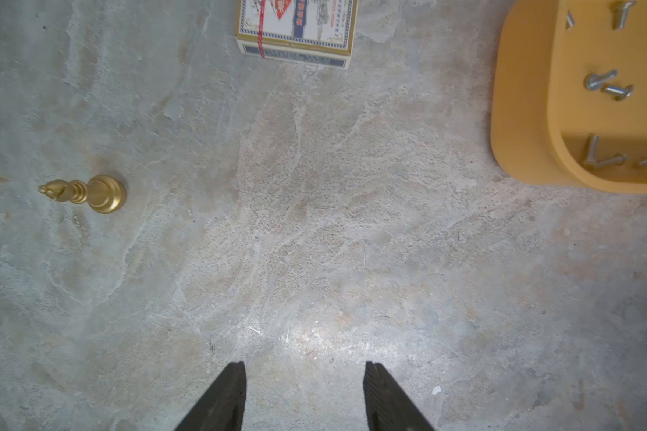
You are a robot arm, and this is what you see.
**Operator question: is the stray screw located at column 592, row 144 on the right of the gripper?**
yes

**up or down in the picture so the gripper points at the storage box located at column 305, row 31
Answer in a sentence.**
To face the storage box located at column 305, row 31 head-on, the arm should shift in its camera frame up.

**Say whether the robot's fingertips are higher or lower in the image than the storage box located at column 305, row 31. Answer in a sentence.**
The robot's fingertips are lower in the image.

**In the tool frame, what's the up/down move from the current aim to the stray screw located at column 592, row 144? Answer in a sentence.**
In the eye-in-hand camera, the up/down gap between the gripper's aim and the stray screw located at column 592, row 144 is 56 mm up.

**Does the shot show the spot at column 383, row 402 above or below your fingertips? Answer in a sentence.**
The spot at column 383, row 402 appears below the fingertips in the shot.

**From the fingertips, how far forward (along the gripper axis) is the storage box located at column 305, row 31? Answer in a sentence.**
Along the tool axis, the storage box located at column 305, row 31 sits beyond the tool tip by 160 mm.

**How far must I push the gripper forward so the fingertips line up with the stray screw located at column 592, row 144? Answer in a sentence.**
The axial distance from the jaws to the stray screw located at column 592, row 144 is 146 mm.

